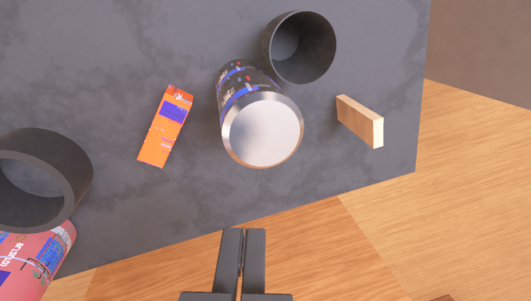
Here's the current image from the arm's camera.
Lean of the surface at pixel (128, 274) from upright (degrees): 0
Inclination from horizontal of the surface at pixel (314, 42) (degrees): 83
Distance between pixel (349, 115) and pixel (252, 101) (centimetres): 16
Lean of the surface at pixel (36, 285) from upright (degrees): 0
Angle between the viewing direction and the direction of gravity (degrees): 30
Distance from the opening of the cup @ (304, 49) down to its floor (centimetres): 7
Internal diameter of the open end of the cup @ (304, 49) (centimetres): 5
